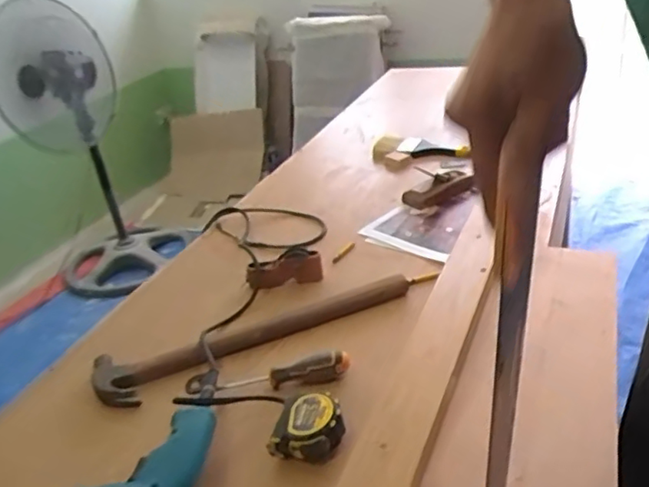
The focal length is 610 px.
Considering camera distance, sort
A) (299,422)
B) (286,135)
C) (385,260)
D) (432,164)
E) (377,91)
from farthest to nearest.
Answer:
(286,135)
(377,91)
(432,164)
(385,260)
(299,422)

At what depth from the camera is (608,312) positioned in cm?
73.2

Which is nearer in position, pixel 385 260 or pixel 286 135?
pixel 385 260

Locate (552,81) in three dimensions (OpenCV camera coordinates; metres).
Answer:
(0.135, -0.096, 0.352)

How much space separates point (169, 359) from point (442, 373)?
34.5 cm

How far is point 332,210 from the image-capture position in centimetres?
116.4

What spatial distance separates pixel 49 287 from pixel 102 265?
20.2 cm

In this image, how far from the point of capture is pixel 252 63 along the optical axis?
2836mm

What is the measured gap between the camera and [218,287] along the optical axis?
3.383ft

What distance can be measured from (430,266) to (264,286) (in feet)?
0.834

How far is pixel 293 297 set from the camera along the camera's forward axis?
2.900ft

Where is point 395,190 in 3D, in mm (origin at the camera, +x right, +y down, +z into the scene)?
(138, -101, 1160)

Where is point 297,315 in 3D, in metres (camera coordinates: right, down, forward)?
(-0.037, 0.099, 0.841)

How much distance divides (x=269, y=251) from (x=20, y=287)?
1592mm

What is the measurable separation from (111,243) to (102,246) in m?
0.052

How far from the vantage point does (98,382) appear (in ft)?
2.454

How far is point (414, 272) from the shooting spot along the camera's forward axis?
903mm

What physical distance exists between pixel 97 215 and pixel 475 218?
75.62 inches

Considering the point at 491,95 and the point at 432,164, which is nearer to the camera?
the point at 491,95

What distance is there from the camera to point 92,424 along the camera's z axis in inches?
29.22

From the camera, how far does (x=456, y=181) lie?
112.9 cm

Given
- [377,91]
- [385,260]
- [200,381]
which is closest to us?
[200,381]

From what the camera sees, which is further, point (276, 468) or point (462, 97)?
point (276, 468)
